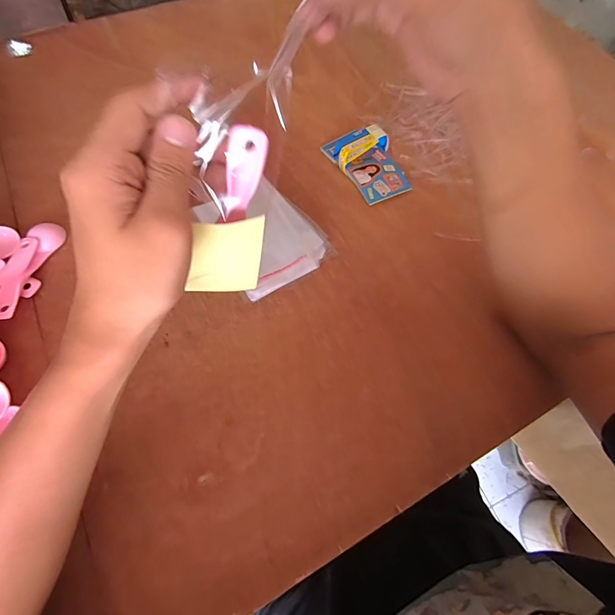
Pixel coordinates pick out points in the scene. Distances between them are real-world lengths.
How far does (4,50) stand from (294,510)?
0.722m

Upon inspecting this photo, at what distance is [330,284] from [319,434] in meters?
0.145

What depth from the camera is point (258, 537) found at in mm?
266

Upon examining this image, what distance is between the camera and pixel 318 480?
0.927 ft

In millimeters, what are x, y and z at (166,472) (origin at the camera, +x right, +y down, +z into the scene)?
(-113, 131, 282)

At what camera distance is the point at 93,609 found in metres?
0.249

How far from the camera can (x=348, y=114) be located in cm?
45.8

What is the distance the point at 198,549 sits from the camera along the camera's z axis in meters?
0.263

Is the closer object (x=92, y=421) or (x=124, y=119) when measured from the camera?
(x=124, y=119)

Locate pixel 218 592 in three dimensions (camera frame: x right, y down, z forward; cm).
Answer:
(-6.3, 20.2, 25.4)

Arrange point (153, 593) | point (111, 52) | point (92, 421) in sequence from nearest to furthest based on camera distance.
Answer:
point (92, 421)
point (153, 593)
point (111, 52)

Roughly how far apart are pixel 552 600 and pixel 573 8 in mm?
1373

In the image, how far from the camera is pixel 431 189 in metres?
0.395

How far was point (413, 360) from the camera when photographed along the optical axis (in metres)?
0.324

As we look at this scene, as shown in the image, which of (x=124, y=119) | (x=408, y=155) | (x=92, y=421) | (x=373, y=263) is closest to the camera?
(x=124, y=119)

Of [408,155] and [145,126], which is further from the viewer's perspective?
[408,155]

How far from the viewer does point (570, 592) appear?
25.0 cm

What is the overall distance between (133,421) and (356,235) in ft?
0.922

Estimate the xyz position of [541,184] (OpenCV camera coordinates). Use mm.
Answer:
(149, -79, 212)

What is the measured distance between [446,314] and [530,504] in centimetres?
117.8

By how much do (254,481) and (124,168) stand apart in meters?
0.243

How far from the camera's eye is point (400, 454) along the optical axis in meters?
0.292

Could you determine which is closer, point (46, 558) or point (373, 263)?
point (46, 558)
